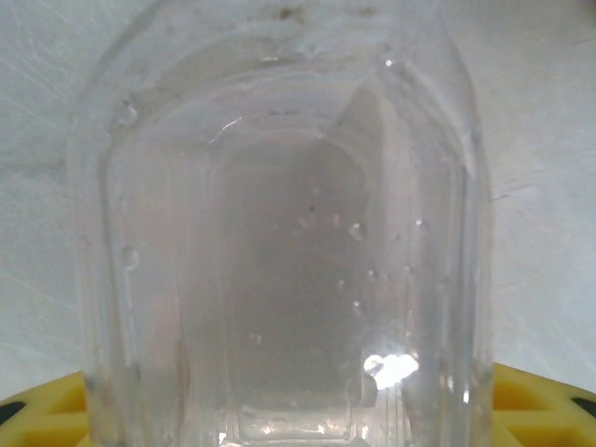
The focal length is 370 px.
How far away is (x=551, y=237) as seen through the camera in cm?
11.3

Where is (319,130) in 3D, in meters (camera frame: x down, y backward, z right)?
(-0.028, -0.108, 0.008)

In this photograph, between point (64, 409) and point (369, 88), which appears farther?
point (369, 88)

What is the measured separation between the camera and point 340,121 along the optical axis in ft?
0.353

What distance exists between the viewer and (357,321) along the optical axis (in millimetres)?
112

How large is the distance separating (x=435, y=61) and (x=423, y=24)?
0.040 ft

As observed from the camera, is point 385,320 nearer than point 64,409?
No

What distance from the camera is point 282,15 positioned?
4.26 inches

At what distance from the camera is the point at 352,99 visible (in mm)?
107

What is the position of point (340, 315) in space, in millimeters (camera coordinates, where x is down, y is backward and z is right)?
(28, -111, 15)

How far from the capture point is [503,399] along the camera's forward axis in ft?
0.219

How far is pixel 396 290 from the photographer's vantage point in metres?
0.111

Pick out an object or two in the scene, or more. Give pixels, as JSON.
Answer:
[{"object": "clear bottle", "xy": [290, 262]}]

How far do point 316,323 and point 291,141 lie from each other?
0.182 ft

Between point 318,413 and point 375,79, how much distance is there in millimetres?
103

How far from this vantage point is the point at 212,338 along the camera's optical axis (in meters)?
0.111

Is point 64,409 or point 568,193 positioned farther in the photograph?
point 568,193

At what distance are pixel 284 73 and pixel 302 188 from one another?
3.4 cm
